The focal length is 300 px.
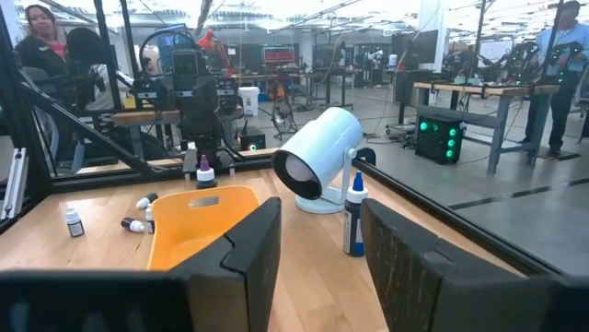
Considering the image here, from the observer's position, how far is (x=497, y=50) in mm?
2925

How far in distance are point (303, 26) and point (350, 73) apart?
98.8cm

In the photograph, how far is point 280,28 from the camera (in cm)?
436.0

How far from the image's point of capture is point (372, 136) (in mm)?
4339

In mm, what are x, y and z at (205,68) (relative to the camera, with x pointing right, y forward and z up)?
(-180, 600, 195)

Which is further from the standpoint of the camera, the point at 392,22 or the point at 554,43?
the point at 392,22

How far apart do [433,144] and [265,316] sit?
4036mm

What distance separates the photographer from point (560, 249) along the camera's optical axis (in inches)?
76.09

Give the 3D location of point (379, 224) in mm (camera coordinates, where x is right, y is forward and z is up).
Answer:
(25, 85, -17)

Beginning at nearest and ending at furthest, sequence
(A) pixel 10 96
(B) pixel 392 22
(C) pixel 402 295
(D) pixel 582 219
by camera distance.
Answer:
1. (C) pixel 402 295
2. (A) pixel 10 96
3. (D) pixel 582 219
4. (B) pixel 392 22

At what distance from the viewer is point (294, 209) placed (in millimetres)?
571

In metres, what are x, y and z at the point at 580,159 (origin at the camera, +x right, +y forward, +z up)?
(3.544, 3.638, 0.076)

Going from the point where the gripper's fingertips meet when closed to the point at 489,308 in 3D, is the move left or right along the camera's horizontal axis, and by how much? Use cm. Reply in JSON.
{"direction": "right", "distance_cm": 1.9}

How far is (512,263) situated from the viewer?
0.39 meters

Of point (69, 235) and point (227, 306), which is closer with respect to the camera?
point (227, 306)

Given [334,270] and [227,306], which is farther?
[334,270]

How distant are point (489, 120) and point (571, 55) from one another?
0.96 m

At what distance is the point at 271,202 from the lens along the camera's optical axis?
96 mm

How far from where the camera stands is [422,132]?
3.75 meters

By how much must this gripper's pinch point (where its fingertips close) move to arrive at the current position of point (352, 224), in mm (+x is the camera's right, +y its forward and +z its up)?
(71, 305, -64)

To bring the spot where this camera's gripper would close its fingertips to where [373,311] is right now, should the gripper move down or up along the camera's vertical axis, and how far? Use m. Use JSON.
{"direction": "down", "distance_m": 0.142}

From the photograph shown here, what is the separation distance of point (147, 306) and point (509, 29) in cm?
424.8

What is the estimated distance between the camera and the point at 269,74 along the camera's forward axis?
4009 mm

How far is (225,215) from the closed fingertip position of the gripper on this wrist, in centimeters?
36.9

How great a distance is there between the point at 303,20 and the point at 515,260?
457.4 centimetres

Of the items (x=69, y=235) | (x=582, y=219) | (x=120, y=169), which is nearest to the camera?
(x=69, y=235)
